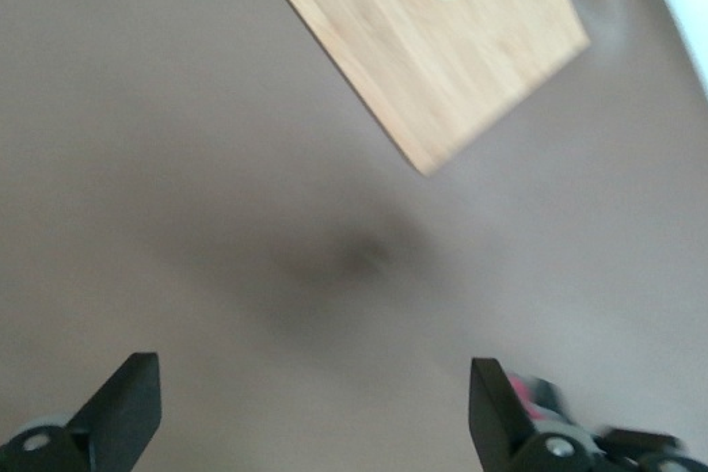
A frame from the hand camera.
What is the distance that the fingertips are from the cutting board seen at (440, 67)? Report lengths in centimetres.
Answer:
44.6 cm
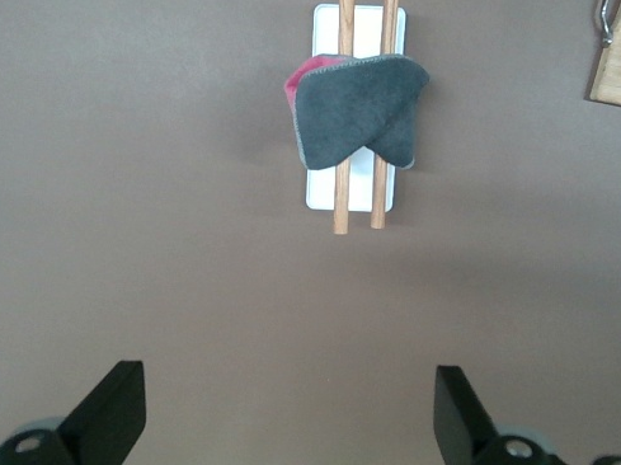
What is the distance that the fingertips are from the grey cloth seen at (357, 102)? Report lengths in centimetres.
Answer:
33.4 cm
